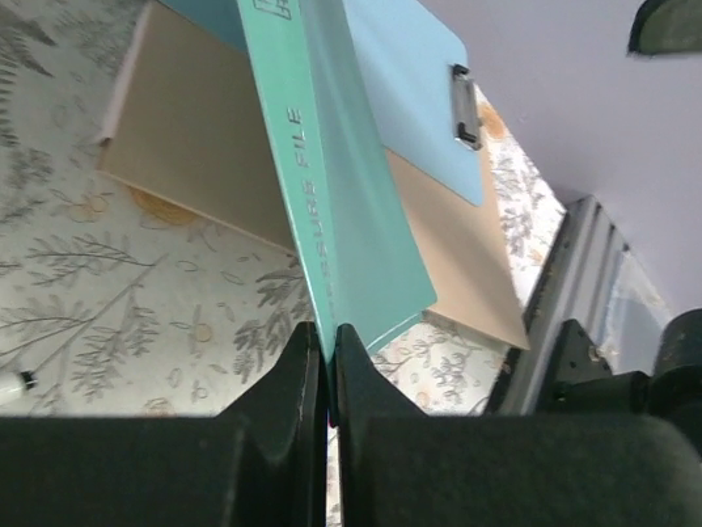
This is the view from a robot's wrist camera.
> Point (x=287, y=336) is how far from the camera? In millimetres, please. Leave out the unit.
297
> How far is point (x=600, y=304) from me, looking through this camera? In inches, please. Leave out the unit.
21.7
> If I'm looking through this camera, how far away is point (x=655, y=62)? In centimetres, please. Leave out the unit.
55.5
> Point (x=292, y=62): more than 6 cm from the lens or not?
yep
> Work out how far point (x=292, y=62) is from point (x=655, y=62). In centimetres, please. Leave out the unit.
54.7
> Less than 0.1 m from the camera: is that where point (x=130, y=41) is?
nope
